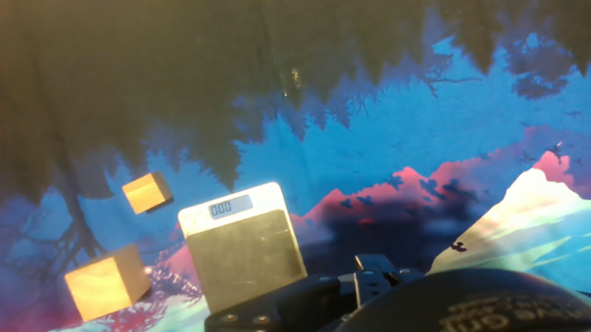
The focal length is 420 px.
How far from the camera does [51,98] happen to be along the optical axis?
0.416 meters

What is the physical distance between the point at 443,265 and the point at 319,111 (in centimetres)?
20.6

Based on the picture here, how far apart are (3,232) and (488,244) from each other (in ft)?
1.642

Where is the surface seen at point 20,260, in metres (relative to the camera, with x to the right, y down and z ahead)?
(-0.289, 0.096, 0.430)

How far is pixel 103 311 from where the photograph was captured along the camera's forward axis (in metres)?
0.385

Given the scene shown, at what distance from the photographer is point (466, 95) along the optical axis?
42.2cm

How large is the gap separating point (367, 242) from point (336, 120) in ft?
0.425

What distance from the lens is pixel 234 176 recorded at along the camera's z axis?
1.393 ft

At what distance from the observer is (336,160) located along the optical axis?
42.5cm

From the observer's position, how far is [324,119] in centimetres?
42.1

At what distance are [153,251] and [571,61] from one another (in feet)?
1.527

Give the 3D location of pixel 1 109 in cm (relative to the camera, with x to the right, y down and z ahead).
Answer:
(-29.9, -5.8, 41.6)

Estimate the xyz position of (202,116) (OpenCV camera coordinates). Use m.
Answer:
(-0.099, -0.051, 0.420)

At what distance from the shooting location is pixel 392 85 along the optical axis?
0.419 m

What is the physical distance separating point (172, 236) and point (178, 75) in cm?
16.3

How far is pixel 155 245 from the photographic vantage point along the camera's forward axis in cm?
42.9

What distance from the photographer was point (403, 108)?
422mm

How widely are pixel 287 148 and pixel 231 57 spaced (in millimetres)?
106
